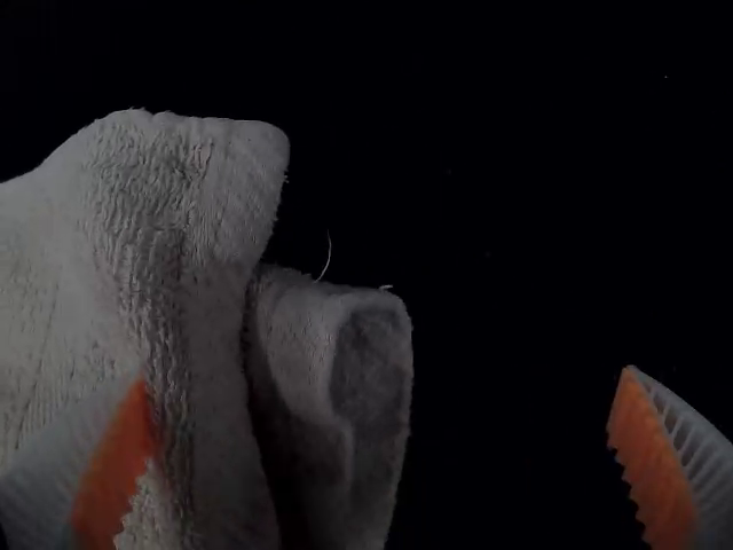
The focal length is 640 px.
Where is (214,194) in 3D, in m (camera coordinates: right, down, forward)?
(-0.033, -0.019, 0.125)

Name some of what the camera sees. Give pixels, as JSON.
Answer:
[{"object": "fine loose thread", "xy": [326, 259]}]

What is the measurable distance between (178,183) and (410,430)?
0.233 ft

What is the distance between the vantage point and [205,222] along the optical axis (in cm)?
12.4

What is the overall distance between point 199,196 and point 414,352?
0.058m

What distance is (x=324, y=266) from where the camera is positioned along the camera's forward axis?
0.151 metres

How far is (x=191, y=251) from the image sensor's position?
0.403 ft

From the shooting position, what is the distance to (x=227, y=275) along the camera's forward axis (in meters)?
0.124

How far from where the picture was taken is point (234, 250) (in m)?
0.125

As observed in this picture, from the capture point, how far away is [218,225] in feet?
0.409

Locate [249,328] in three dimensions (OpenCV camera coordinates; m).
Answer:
(-0.025, 0.008, 0.124)

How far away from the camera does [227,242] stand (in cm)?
12.5

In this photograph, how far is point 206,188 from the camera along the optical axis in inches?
4.94
